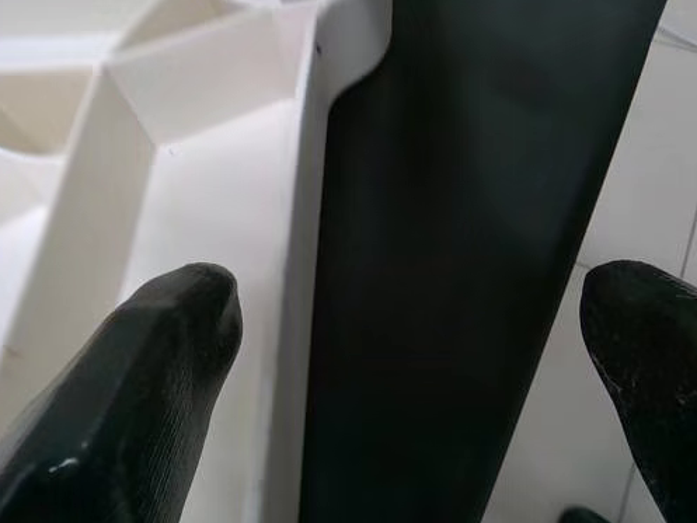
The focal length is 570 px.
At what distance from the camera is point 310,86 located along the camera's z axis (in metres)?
0.17

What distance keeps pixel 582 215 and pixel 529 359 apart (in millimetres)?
51

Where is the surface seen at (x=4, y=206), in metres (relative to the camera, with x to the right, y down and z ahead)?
(-0.108, -0.017, 0.181)

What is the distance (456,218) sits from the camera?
180 mm

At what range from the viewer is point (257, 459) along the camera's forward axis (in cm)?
10.8

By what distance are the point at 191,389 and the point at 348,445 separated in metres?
0.08

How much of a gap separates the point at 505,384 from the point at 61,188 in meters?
0.13

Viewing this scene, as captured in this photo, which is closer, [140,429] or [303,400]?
[140,429]

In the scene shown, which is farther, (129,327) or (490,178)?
(490,178)

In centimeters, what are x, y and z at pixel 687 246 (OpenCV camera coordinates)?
(56.7, -2.6, 93.1)

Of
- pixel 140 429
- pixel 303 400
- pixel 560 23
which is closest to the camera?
pixel 140 429

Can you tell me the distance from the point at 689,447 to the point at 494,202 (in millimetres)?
118

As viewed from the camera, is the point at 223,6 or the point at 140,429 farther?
the point at 223,6

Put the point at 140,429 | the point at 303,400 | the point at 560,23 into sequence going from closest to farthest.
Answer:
1. the point at 140,429
2. the point at 303,400
3. the point at 560,23

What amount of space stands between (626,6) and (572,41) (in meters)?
0.03

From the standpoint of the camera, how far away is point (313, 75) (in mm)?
172

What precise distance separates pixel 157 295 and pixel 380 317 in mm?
93

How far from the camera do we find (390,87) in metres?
0.21

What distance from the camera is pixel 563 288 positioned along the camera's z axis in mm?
174

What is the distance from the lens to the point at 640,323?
0.273 ft

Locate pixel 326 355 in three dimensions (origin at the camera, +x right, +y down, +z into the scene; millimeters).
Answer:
(-6, 26, 164)

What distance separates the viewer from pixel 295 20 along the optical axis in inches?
6.90

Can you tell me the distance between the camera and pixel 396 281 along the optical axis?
0.17 m
